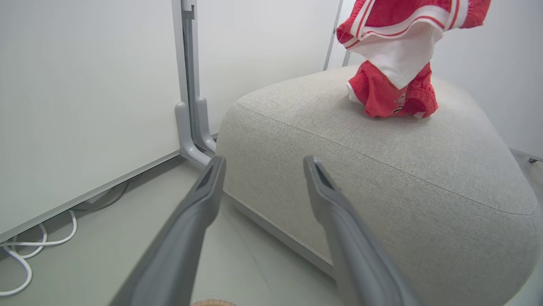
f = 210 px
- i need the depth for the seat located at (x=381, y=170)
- 284 mm from the camera.
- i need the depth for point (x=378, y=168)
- 286 mm from the camera.
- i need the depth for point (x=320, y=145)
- 327 mm from the camera.
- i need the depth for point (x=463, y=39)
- 918 mm from the camera.
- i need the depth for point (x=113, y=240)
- 482 mm from the camera.
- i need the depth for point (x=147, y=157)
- 604 mm from the camera.
